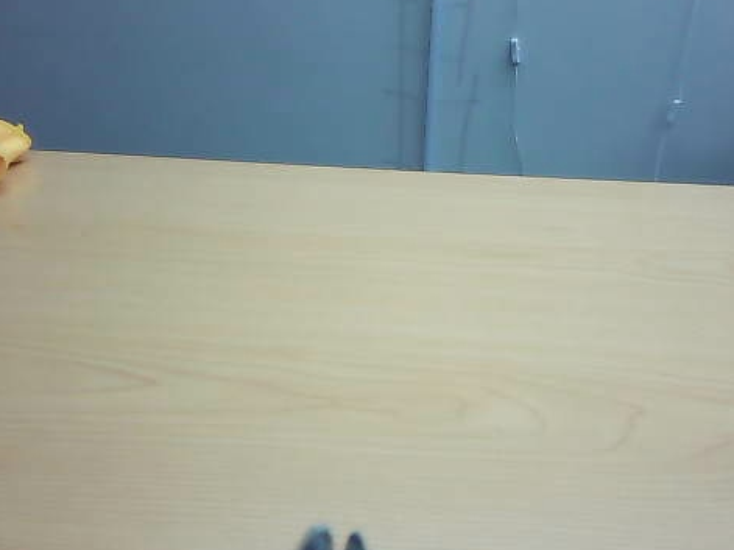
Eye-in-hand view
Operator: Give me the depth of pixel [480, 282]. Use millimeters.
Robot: 513 mm.
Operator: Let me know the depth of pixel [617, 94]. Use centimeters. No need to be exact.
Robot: 188 cm.
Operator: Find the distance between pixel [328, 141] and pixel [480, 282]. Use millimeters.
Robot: 1602 mm.
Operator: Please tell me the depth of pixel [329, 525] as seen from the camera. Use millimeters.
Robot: 310 mm.
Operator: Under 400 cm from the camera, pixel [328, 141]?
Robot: Yes.
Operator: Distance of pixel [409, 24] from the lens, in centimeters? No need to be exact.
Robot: 188 cm.
